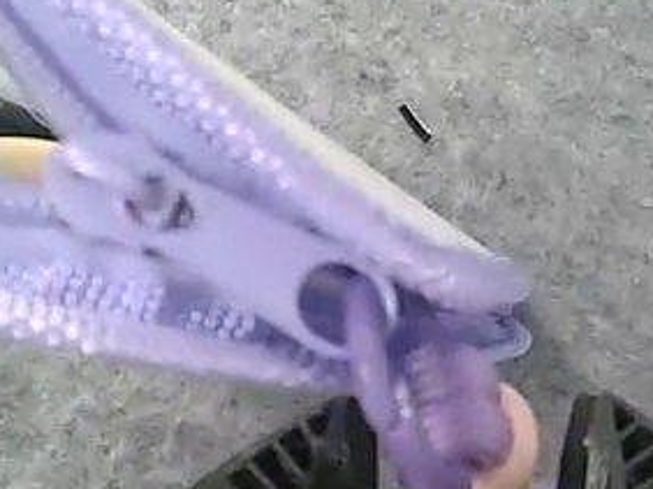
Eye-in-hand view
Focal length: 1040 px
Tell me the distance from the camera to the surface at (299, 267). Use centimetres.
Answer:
11.0 cm
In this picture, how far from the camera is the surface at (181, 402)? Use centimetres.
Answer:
27.6 cm
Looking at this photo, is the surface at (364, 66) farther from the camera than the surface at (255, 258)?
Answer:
yep
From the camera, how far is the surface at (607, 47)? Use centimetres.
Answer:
32.0 cm
